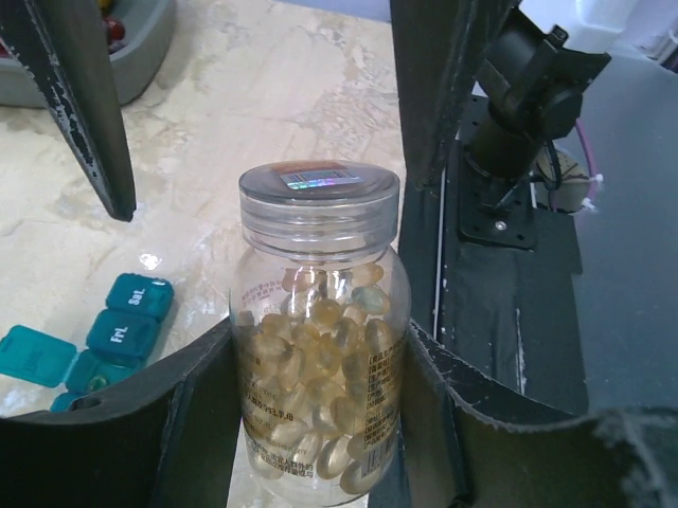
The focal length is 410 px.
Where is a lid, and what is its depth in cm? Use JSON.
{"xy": [316, 211], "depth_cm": 8.8}
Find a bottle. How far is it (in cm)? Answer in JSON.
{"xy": [321, 286], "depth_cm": 9.6}
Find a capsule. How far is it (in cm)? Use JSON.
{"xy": [333, 459], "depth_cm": 11.2}
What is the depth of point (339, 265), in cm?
9.4
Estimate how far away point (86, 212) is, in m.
0.35
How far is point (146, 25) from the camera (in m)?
0.39
